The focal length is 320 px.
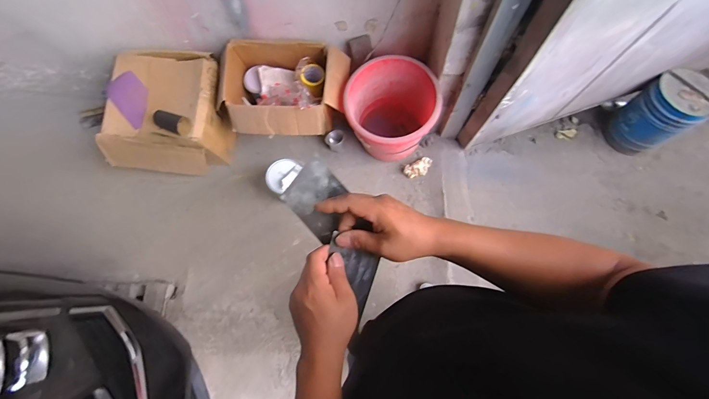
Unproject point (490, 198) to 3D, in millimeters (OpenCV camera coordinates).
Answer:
(675, -4, 1570)

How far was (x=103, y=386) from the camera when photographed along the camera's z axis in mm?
712

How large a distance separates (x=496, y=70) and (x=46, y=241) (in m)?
2.00

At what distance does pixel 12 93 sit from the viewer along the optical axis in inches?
68.00

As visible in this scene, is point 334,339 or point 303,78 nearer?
point 334,339

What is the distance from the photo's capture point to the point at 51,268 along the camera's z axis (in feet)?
4.40

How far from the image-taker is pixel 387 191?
1.49m

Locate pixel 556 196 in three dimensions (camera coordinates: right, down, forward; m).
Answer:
(1.069, -0.014, 1.677)

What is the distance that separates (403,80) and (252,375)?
1.39 meters

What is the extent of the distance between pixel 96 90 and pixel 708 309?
2288mm

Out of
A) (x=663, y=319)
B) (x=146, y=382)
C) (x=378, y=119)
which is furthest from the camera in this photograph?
(x=378, y=119)

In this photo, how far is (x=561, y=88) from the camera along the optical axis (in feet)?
4.14

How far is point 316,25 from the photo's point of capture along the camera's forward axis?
1264 millimetres

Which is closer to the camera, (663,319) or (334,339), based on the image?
(663,319)

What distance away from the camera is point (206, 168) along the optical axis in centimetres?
145.4

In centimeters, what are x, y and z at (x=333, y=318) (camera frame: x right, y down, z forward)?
(-2.3, 12.9, 34.5)

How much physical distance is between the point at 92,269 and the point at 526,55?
1.89 meters

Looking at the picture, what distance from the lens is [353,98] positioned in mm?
1321

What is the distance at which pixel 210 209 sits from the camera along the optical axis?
1.51 meters

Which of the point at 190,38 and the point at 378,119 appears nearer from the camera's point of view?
the point at 190,38

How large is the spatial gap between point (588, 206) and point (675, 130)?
513mm

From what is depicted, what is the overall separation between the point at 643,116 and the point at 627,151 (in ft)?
0.71

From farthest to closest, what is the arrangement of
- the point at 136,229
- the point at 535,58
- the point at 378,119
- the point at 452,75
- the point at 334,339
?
1. the point at 378,119
2. the point at 136,229
3. the point at 452,75
4. the point at 535,58
5. the point at 334,339
